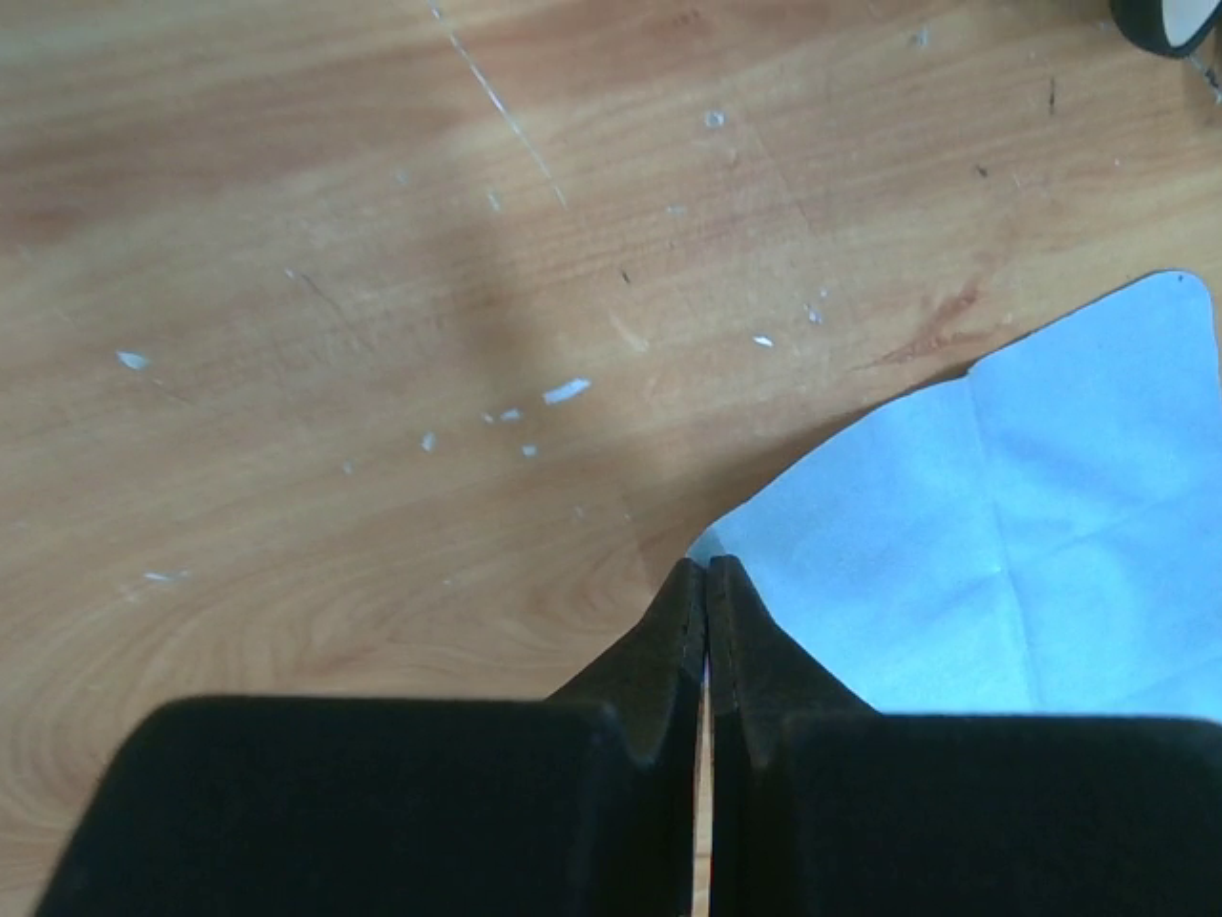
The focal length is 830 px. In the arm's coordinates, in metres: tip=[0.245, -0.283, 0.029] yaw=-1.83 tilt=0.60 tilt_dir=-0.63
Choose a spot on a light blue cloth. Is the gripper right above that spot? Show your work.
Light blue cloth: pixel (1035, 516)
Where the gripper would land: (688, 528)
Offset right in the image: about 0.078 m
Offset up in the image: about -0.003 m
Image right, in the arm's axes = (cos(yaw), sin(yaw)) = (cos(-1.83), sin(-1.83)) = (-0.256, -0.967)
Image up, in the arm's axes = (-sin(yaw), cos(yaw)) = (0.967, -0.256)
Move = offset right * image right + offset up * image up = 0.078 * (-0.256, -0.967) + (-0.003) * (0.967, -0.256) = (-0.023, -0.075) m
Target = tip + move = (0.245, -0.283) + (-0.023, -0.075) = (0.222, -0.358) m
Length of the move = sqrt((-0.023)^2 + (-0.075)^2) = 0.078 m
Lined up (within 0.02 m)? 0.078 >= 0.02, so no
